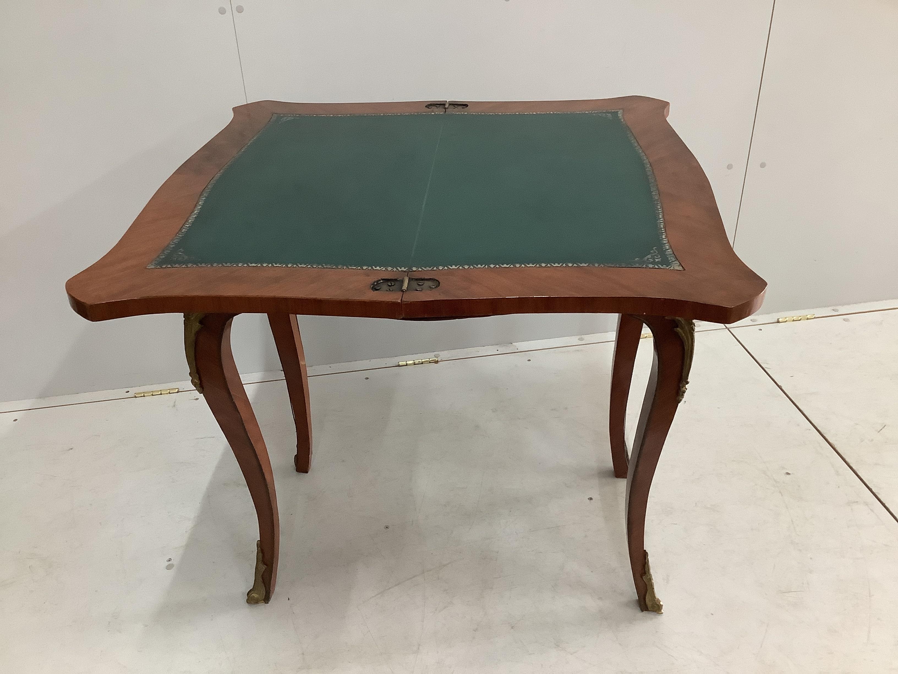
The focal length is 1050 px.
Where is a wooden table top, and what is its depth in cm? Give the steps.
Position in the image: (433, 220)
Edge pixels: (66, 285), (713, 209)
Apparent size = √((713 - 66)² + (285 - 209)²) = 651 px
Physical size ≈ 88.0 cm
Distance from the camera = focal length · physical size / apparent size = 1050 · 88.0 / 651 = 141.9 cm
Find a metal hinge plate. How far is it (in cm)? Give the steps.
Position in the image: (404, 284)
Edge pixels: (371, 286), (439, 283)
Apparent size = √((439 - 371)² + (286 - 283)²) = 68 px
Physical size ≈ 8.3 cm
Distance from the camera = focal length · physical size / apparent size = 1050 · 8.3 / 68 = 128.2 cm
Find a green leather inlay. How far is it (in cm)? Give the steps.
Position in the image: (430, 197)
Edge pixels: (197, 208), (653, 190)
Apparent size = √((653 - 197)² + (208 - 190)²) = 456 px
Physical size ≈ 64.1 cm
Distance from the camera = focal length · physical size / apparent size = 1050 · 64.1 / 456 = 147.6 cm
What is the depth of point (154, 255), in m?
1.373
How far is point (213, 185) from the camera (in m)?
1.536
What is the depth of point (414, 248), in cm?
135.0
